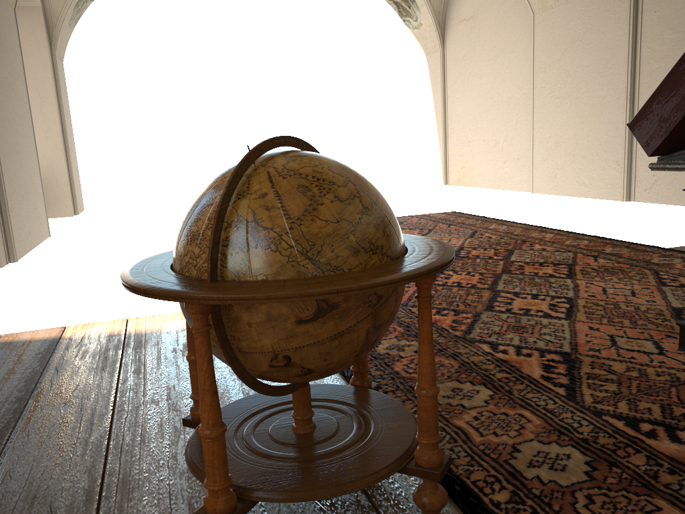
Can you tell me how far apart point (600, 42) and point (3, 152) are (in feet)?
36.6

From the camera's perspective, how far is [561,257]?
265 inches

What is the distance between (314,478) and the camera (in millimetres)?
2106

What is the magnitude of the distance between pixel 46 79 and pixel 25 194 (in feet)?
21.5

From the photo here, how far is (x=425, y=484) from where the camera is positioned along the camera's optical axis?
2.25 metres

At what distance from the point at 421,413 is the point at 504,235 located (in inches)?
262

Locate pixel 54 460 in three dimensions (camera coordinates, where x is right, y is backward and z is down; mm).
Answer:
(-1375, -2832, 916)

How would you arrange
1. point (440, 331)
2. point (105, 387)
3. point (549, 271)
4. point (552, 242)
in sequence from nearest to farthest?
point (105, 387) < point (440, 331) < point (549, 271) < point (552, 242)

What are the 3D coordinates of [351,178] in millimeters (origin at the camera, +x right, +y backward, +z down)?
(32, -2131, -325)

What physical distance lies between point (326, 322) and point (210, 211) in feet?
1.80

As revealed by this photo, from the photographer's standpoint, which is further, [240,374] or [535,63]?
[535,63]

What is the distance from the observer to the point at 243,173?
80.2 inches

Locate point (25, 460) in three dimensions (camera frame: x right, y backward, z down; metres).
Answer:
(-1.52, -2.85, 0.92)

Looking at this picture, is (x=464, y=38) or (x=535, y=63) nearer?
(x=535, y=63)

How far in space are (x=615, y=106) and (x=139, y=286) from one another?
39.9ft

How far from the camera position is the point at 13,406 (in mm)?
3502

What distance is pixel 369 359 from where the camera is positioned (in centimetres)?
385

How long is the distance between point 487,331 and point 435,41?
16305 mm

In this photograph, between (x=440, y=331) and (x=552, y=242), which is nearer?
(x=440, y=331)

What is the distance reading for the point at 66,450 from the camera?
2.93 m

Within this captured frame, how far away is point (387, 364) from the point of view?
3.75m

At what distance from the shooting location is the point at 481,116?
664 inches

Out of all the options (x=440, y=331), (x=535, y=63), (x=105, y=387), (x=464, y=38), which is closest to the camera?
(x=105, y=387)
